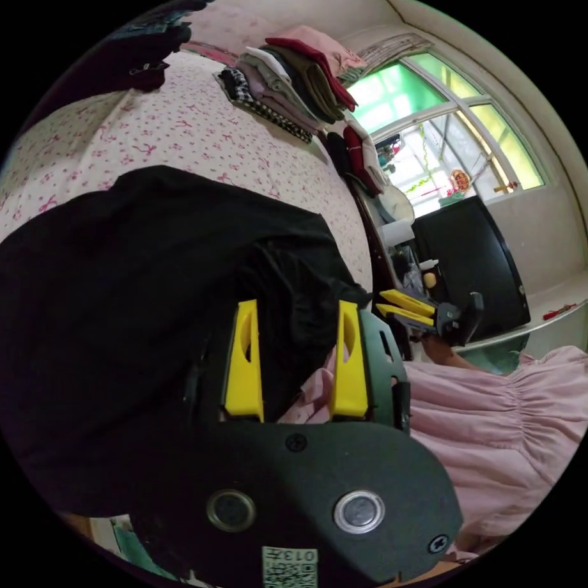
3D distance between the spot at pixel 138,319 and the spot at pixel 286,202: 362 millimeters.
closest between the spot at pixel 138,319 and the spot at pixel 292,453: The spot at pixel 292,453.
the spot at pixel 372,207 distance from lens: 1001 millimeters.
range to the spot at pixel 424,231: 1166 millimeters.
sensor-to-spot at pixel 410,355 distance: 872 millimeters.
